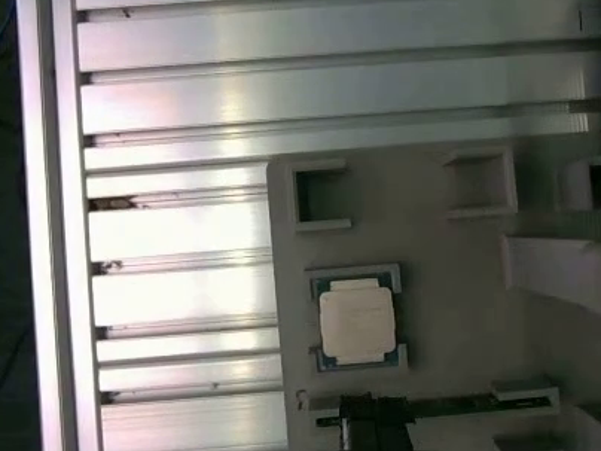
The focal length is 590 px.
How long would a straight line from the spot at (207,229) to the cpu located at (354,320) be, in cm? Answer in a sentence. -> From the spot at (207,229) to the cpu located at (354,320) it is 10.7 cm.
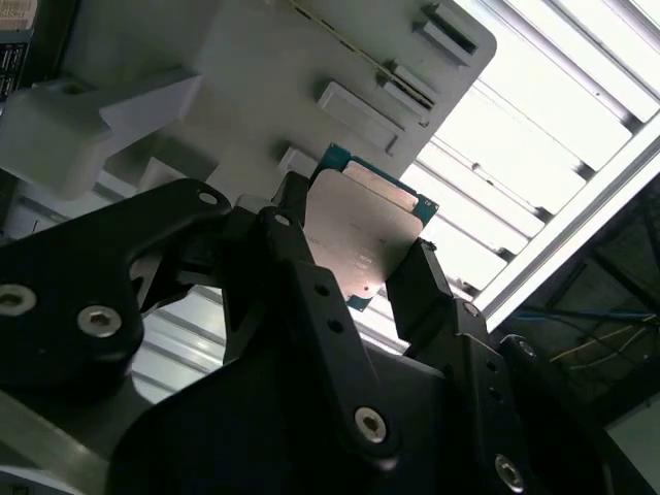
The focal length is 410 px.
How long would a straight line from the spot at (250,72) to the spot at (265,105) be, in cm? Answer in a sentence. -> From the spot at (250,72) to the spot at (265,105) it is 2.1 cm.
